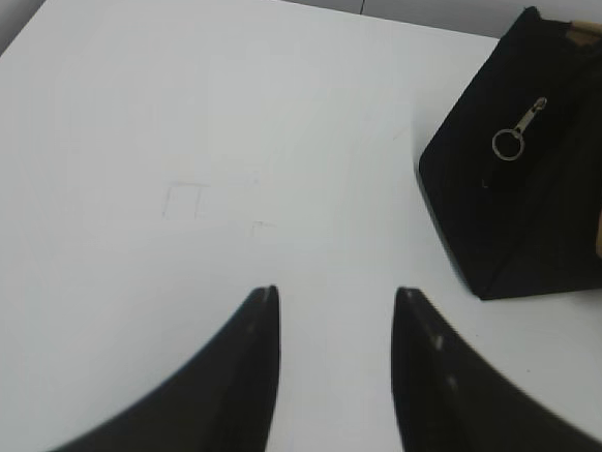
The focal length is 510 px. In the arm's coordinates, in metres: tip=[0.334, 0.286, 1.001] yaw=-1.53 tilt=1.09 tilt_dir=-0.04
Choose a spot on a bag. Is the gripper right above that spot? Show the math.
Bag: at (544, 215)
Going straight down, the gripper lands: below the image
Error right in the image ≈ 0.179 m
Error up in the image ≈ 0.179 m
Image right, in the arm's axes = (cos(yaw), sin(yaw)) = (cos(-1.53), sin(-1.53)) = (0.041, -0.999)
Image up, in the arm's axes = (-sin(yaw), cos(yaw)) = (0.999, 0.041)
Move = error right × image right + error up × image up = 0.179 × (0.041, -0.999) + 0.179 × (0.999, 0.041) = (0.186, -0.171) m
Goal = tip + move = (0.334, 0.286) + (0.186, -0.171) = (0.520, 0.115) m
Length of the move = √(0.186² + (-0.171)²) = 0.253 m
Lined up (within 0.02 m)? 0.253 ≥ 0.02, so no
